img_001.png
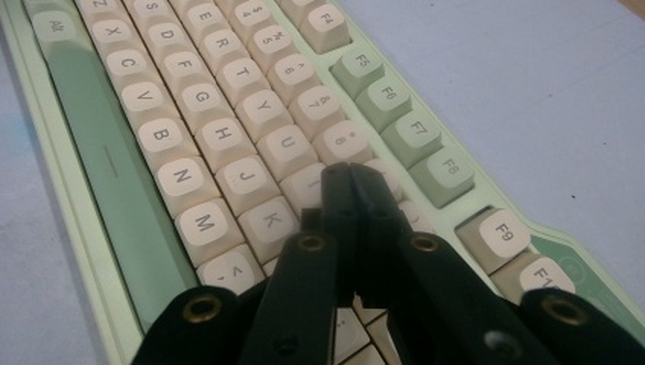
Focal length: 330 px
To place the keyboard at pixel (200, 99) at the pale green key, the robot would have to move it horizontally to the right in the image.
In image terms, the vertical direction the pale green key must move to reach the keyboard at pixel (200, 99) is up.
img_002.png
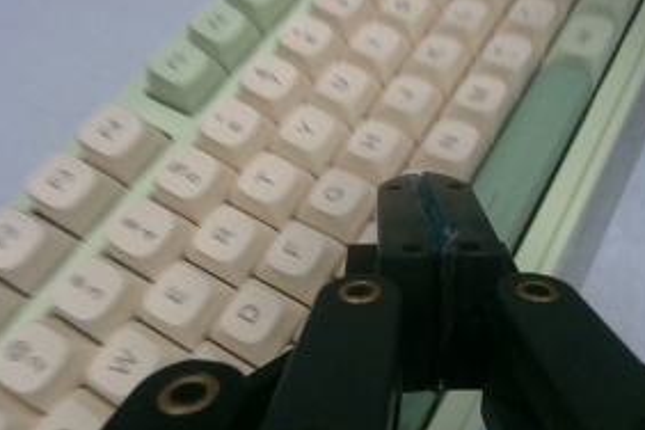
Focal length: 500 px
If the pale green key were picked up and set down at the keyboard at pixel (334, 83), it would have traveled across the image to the right.
